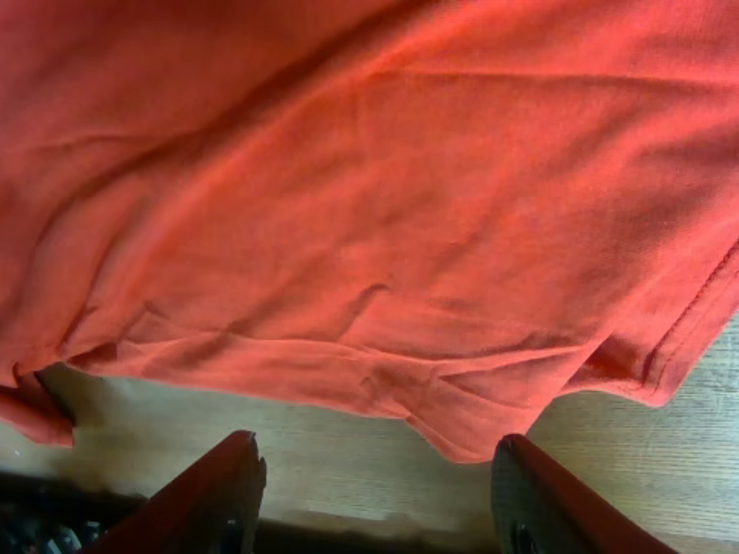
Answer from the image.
What's farther from the viewpoint: the spot at pixel (x=110, y=206) or the spot at pixel (x=678, y=471)?
Options: the spot at pixel (x=110, y=206) | the spot at pixel (x=678, y=471)
the spot at pixel (x=110, y=206)

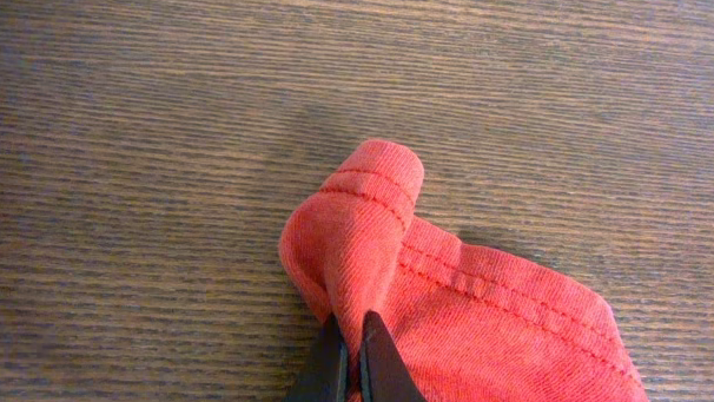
What's farther from the viewpoint: the spot at pixel (x=17, y=305) or the spot at pixel (x=516, y=105)?
Options: the spot at pixel (x=17, y=305) | the spot at pixel (x=516, y=105)
the spot at pixel (x=516, y=105)

